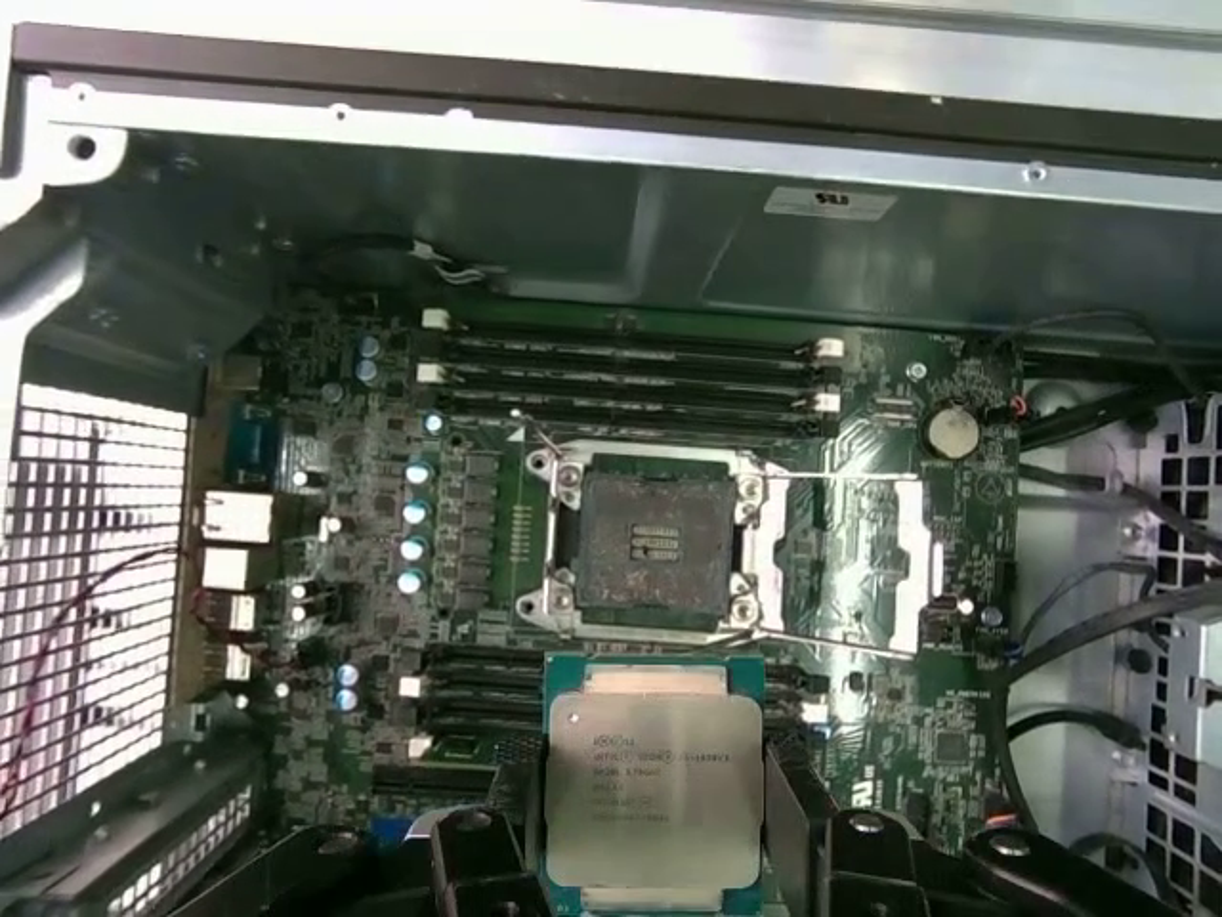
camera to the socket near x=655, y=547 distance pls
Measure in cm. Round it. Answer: About 29cm
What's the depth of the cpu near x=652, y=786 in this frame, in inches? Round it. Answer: About 6in
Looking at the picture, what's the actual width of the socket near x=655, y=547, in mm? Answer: About 86mm
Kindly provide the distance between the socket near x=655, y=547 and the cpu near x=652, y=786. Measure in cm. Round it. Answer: About 15cm
